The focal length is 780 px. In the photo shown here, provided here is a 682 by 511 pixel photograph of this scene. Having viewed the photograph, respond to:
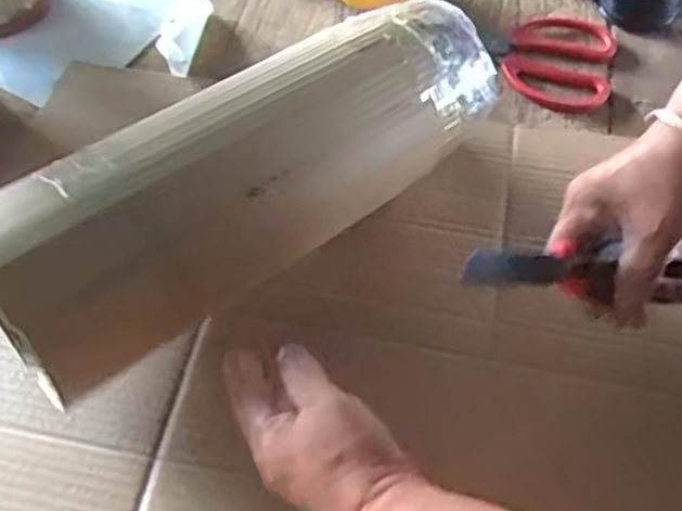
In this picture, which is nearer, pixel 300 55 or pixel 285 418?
pixel 285 418

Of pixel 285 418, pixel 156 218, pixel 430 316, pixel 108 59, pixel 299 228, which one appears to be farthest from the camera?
pixel 108 59

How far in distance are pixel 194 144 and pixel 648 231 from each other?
276mm

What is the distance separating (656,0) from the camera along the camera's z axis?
0.765 m

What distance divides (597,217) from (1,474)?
0.415 m

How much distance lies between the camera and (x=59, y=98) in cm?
70.3

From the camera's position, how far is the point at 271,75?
0.536m

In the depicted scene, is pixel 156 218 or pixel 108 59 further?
pixel 108 59

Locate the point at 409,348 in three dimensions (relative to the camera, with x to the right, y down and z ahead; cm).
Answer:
(5.1, 6.9, 58.3)

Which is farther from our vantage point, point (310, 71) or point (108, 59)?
point (108, 59)

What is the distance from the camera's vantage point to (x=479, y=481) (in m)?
0.606

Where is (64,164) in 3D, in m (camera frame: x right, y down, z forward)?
(-0.169, -0.056, 0.475)

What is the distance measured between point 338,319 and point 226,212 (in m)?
0.135

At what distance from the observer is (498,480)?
0.606 meters

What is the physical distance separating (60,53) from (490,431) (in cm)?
54.4

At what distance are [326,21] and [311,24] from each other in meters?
0.016

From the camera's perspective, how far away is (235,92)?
0.523 m

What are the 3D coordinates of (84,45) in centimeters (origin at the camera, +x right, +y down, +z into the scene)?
(-25.6, -20.9, 77.0)

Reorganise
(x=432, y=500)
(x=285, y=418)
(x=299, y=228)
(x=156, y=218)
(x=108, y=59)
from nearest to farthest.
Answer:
(x=432, y=500), (x=285, y=418), (x=156, y=218), (x=299, y=228), (x=108, y=59)

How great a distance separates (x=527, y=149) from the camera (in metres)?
0.686

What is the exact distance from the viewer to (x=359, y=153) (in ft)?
1.780

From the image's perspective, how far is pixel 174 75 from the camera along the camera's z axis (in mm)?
737

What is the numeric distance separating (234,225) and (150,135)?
0.078 metres
